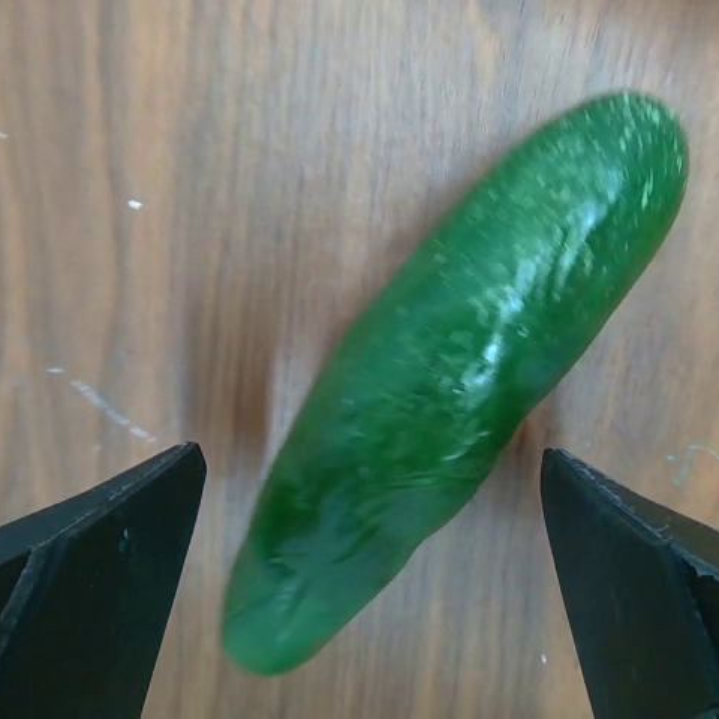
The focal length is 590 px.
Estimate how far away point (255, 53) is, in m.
0.140
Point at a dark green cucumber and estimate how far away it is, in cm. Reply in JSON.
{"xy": [493, 307], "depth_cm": 12.2}
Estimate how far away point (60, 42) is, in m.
0.141
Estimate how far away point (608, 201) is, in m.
0.122
